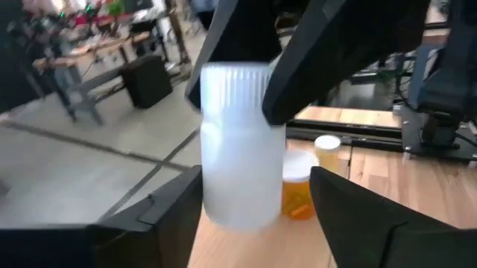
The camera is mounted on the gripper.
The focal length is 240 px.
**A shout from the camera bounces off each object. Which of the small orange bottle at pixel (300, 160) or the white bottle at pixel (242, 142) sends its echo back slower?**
the small orange bottle

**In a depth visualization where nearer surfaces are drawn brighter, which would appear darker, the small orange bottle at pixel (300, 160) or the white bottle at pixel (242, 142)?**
the small orange bottle

